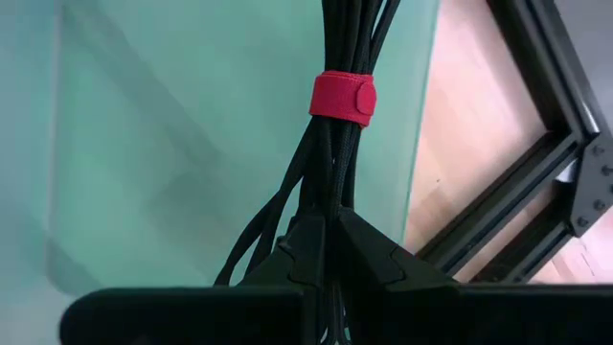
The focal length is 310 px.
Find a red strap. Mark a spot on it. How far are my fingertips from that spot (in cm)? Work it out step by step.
Where the fingertips would meet: pixel (335, 225), depth ≈ 10.9 cm
Red strap: pixel (343, 100), depth ≈ 9.9 cm
Ahead = object depth - fingertip depth = 9.9 - 10.9 = -1.0 cm
Right of the fingertips ≈ 0.1 cm
Down from the fingertips ≈ -4.1 cm
Distance = √(ahead² + right² + down²) = √((-1.0)² + 0.1² + (-4.1)²) = 4.2 cm
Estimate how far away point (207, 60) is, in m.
0.179
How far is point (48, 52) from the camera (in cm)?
15.8
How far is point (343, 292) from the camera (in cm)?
9.2
